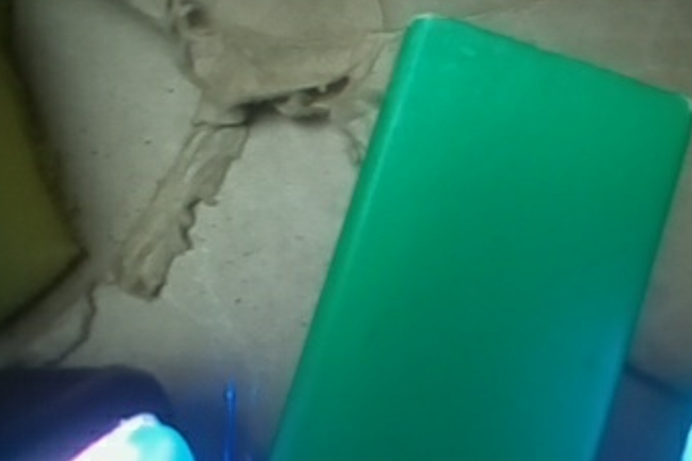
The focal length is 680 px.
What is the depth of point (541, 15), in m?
0.083
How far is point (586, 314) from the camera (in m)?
0.061
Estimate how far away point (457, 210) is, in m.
0.061
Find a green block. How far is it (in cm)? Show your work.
Location: (443, 418)
Opposite edges: (315, 320), (606, 411)
Apparent span = sqrt((606 - 315)^2 + (411 - 320)^2) = 305 px
Physical span: about 2.7 cm
Distance = focal length * physical span / apparent span = 680 * 2.7 / 305 = 6.0 cm
